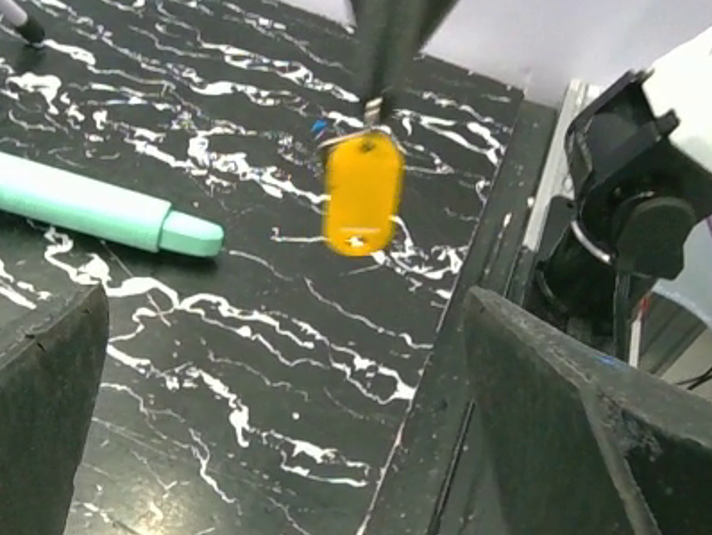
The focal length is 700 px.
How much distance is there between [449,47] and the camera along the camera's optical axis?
0.694 meters

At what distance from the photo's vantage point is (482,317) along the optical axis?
0.138 meters

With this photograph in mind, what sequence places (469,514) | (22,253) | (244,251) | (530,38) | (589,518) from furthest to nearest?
(530,38) > (244,251) > (22,253) > (469,514) > (589,518)

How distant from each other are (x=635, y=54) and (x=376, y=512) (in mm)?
500

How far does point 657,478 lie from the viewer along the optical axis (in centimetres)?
7.6

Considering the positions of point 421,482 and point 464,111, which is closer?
point 421,482

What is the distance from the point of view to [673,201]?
37.3 centimetres

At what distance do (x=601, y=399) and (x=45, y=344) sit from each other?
0.082m

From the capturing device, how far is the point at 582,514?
9.4 cm

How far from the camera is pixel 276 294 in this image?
1.411 feet

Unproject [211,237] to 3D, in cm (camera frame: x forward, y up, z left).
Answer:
(41.9, 1.9, 8.7)

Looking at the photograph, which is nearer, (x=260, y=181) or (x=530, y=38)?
(x=260, y=181)

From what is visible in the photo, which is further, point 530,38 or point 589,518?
point 530,38

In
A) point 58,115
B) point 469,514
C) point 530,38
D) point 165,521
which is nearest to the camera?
point 165,521

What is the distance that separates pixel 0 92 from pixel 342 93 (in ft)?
0.901

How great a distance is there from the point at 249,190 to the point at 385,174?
0.287 m

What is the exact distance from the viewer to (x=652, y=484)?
77 mm

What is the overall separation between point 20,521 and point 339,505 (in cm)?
26.4

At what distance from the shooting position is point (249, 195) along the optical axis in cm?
48.3

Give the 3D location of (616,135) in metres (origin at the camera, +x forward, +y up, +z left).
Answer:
(0.389, 0.072, -0.141)

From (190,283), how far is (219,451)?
111 mm

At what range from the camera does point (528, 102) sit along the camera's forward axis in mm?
672

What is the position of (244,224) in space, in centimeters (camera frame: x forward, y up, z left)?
(46.4, 2.9, 7.5)
